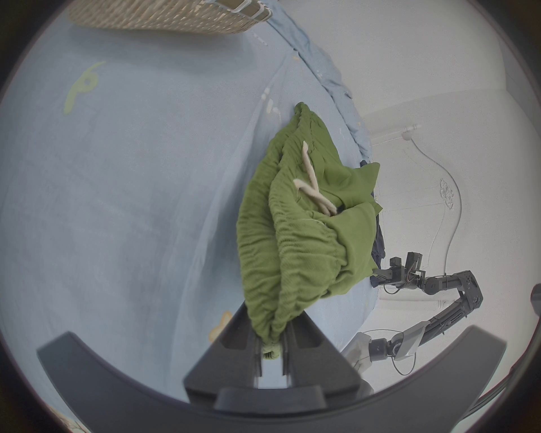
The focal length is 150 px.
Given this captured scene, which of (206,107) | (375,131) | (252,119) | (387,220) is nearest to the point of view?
(206,107)

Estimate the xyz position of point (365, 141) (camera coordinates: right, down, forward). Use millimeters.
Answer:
(573, -455, 728)

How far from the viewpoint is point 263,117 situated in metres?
0.148

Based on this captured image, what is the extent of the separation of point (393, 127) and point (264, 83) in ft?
5.473

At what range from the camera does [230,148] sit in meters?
0.114

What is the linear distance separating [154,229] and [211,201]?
0.042 meters

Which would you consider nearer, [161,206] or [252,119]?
[161,206]

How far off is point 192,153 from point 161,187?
0.108 feet

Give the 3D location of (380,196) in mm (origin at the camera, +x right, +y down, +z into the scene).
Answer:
(848, -155, 955)

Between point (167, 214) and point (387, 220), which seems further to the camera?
point (387, 220)

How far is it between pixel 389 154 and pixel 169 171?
1.493m

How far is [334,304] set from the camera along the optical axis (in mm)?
228

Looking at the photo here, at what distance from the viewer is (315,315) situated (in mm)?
177

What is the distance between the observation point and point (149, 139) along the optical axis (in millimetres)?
69

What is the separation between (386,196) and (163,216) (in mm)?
1276

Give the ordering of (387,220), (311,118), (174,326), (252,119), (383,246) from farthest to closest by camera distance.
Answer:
(387,220) > (383,246) > (311,118) > (252,119) > (174,326)

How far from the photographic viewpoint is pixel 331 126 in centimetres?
37.1

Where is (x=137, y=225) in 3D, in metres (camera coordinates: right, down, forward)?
(-0.073, 0.005, 0.063)

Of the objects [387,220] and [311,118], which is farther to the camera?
[387,220]

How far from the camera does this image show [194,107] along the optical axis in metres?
0.092

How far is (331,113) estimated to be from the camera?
0.412 meters

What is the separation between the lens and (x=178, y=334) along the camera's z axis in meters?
0.066

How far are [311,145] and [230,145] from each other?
0.100 m
